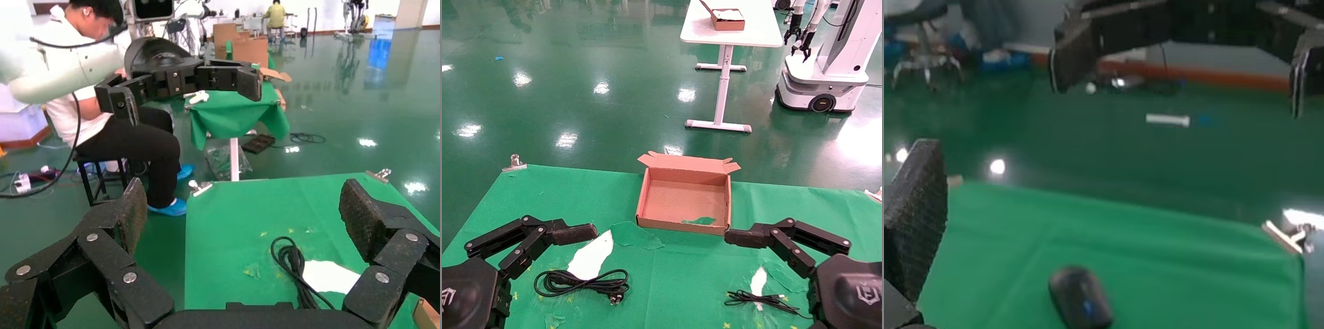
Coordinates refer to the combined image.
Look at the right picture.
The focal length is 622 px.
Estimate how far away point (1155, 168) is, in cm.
238.6
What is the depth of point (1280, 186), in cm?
225.6
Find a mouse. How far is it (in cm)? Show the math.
Position in the image: (1082, 299)
Edge pixels: (1057, 312), (1103, 290)
Size in pixels = √((1103 - 1057)² + (312 - 290)²) = 51 px
Real size ≈ 5.9 cm
Distance = focal length × real size / size in pixels = 622 × 5.9 / 51 = 72.0 cm
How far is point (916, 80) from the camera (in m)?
3.150
